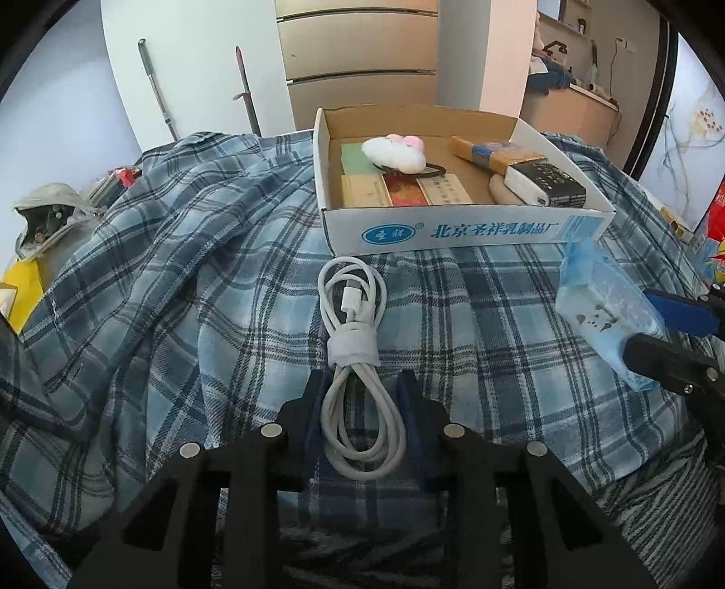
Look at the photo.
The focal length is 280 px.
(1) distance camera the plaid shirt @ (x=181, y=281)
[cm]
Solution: 14.3 cm, roughly.
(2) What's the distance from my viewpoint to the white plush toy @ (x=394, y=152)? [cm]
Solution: That's 16.4 cm.
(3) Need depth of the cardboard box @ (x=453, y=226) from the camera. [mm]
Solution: Close to 157 mm.
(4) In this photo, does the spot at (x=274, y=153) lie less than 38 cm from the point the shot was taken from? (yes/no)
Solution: Yes
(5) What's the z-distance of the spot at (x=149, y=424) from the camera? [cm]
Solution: Close to 10.3 cm.
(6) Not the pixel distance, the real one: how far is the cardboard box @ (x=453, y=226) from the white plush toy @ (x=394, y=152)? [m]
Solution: Roughly 0.064 m.
